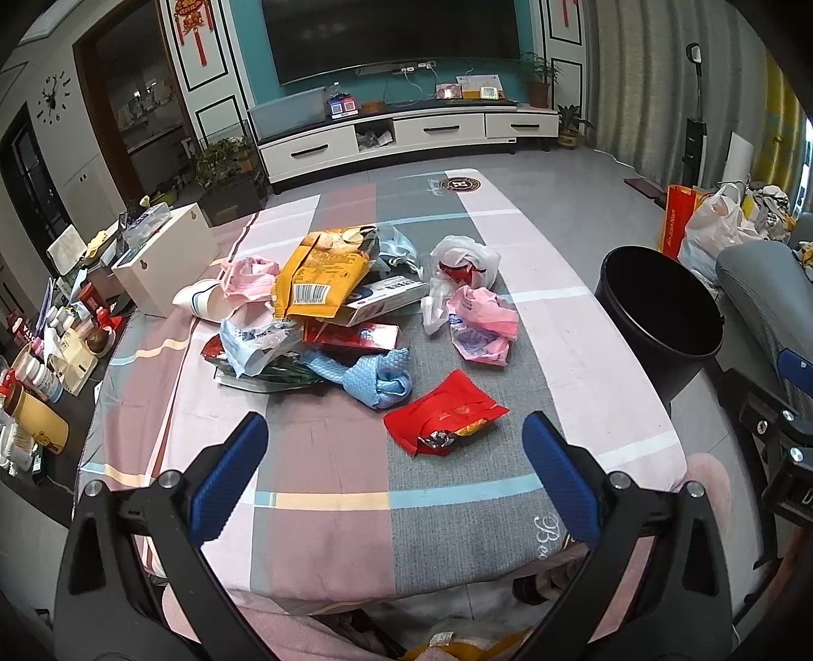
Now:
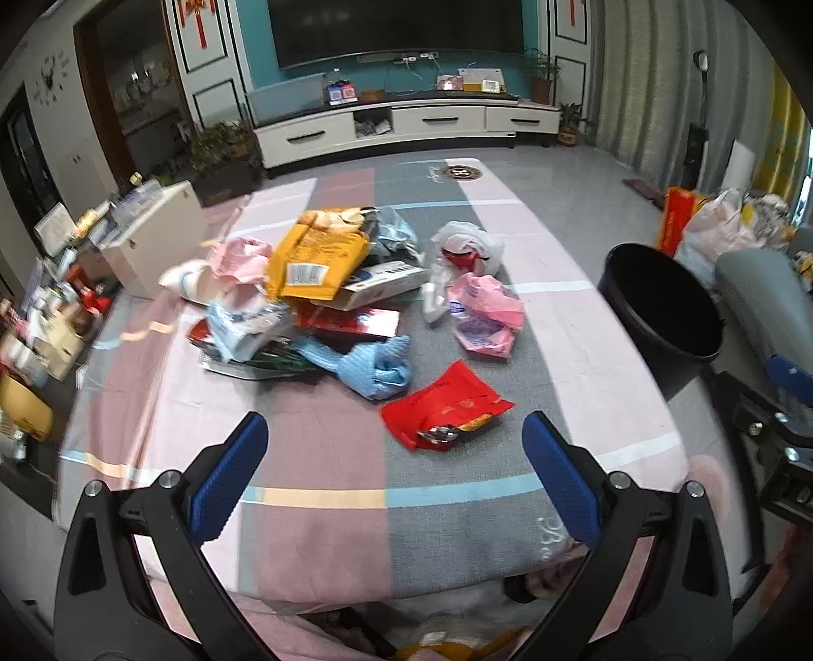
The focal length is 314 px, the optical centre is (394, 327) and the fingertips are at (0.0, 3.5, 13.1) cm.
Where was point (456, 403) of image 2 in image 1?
[452, 410]
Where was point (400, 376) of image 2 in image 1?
[401, 385]
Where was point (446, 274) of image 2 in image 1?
[444, 287]
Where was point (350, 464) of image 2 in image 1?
[356, 469]
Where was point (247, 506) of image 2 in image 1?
[259, 510]
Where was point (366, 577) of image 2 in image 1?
[370, 575]
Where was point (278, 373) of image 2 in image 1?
[288, 386]
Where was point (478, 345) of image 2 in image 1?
[475, 354]
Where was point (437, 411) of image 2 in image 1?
[434, 418]
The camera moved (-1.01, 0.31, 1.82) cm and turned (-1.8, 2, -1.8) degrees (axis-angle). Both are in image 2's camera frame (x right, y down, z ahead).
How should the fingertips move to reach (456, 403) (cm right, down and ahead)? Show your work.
In image 1: (452, 410)
Lens distortion: small
Corrected for the turn = (452, 410) rotated by (1.8, -2, 1.8) degrees = (438, 401)
Parallax in x = 438 - 456 = -18 px
Pixels from centre = 438 - 394 = 44 px
Depth = (focal length * move right - pixels from centre * move ahead) / parallax = (314 * (-1.01) - 44 * 1.82) / (-18) = (-317.14 - 80.08) / (-18) = -397.22 / (-18) = 22.1 cm
Right of the camera: about 4.6 cm
Down from the camera: about 5.6 cm
From the fingertips = (right, down, depth) - fingertips = (4.6, 5.6, 22.1) - (0.0, 3.5, 13.1) = (4.6, 2.1, 9.0) cm
Between the fingers? no
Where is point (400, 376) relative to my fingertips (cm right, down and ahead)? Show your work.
In image 1: (401, 385)
Lens distortion: too large to triangulate
Estimated depth: about 26.2 cm
Right of the camera = (x - centre x) * depth / focal length = (400 - 394) * 26.2 / 314 = 0.5 cm
Down from the camera = (y - centre y) * depth / focal length = (376 - 327) * 26.2 / 314 = 4.1 cm
From the fingertips = (right, down, depth) - fingertips = (0.5, 4.1, 26.2) - (0.0, 3.5, 13.1) = (0.5, 0.6, 13.1) cm
Between the fingers? no
